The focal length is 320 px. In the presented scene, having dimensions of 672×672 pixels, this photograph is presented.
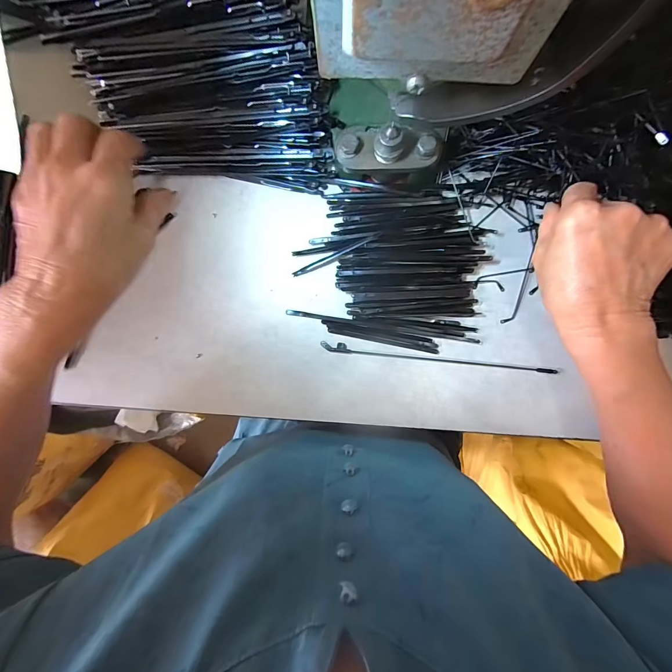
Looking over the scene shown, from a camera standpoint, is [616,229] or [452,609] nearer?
[452,609]

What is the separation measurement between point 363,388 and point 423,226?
15.3 cm

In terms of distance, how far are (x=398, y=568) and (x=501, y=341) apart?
199mm

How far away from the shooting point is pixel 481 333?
0.948 ft

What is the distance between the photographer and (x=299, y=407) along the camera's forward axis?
0.955ft

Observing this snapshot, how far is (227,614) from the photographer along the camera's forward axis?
0.494 feet

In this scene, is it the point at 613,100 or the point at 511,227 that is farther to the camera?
the point at 511,227

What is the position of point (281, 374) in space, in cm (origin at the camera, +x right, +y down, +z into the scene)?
(-5.0, 3.5, 29.4)

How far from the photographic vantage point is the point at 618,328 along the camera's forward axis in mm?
208

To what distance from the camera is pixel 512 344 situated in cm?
28.7

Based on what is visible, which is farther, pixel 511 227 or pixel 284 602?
pixel 511 227

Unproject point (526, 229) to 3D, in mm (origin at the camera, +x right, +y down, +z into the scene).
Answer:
(169, -95, 288)

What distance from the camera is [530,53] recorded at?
0.429ft

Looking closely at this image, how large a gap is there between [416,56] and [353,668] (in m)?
0.251

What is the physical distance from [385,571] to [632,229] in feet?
0.811

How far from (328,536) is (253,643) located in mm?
62

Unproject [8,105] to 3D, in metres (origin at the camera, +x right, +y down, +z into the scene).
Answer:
(-0.087, -0.061, 0.086)

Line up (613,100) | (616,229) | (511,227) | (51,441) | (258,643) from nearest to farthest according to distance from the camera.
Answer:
(258,643)
(616,229)
(613,100)
(511,227)
(51,441)

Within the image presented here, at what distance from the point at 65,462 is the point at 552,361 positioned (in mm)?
969

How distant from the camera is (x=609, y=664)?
16.0 cm

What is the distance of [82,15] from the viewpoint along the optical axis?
0.272m

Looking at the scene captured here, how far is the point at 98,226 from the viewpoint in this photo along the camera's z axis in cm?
17.6

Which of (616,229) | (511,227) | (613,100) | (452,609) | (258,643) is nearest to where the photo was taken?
(258,643)
